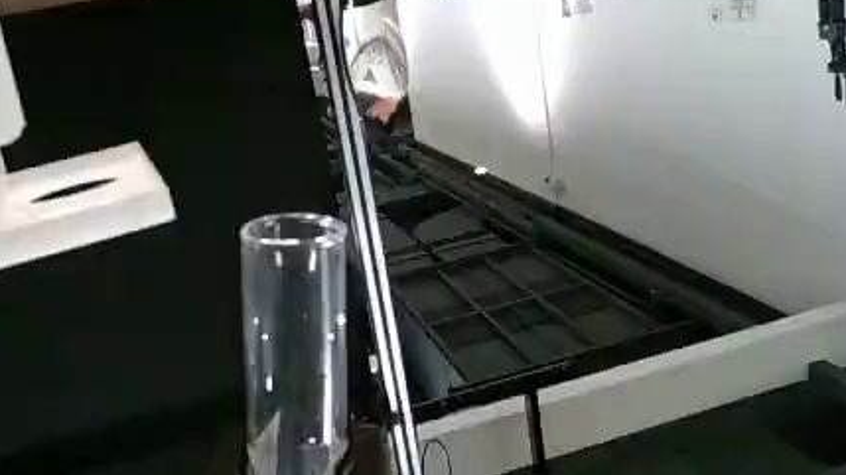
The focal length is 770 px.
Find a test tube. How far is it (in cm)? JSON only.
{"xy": [292, 251], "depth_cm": 13.4}
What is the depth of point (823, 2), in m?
1.068
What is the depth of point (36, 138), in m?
1.235
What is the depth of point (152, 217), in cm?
14.2
